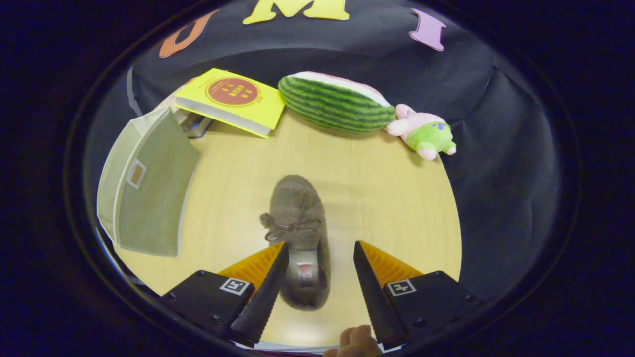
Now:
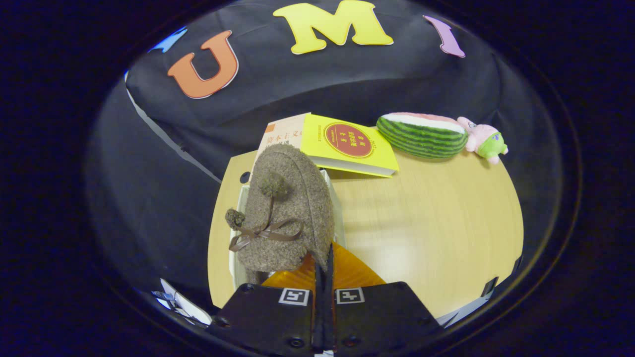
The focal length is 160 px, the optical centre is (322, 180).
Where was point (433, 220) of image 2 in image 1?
hidden
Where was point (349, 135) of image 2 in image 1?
[237, 87]
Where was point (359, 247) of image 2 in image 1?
[193, 204]
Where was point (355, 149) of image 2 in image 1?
[230, 99]
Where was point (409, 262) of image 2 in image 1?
[235, 243]
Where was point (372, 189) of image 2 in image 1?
[236, 146]
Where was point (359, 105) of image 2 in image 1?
[283, 71]
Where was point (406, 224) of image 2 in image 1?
[249, 193]
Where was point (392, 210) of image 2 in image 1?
[242, 173]
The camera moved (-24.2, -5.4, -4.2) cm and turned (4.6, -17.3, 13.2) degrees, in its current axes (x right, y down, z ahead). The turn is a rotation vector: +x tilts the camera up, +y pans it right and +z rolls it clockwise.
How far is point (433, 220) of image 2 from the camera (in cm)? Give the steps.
Same point in image 1: hidden, so can't triangulate
Depth ~ 32.1 cm
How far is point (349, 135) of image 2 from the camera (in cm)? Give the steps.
Same point in image 1: (237, 87)
Lens distortion: too large to triangulate
Depth ~ 41.8 cm
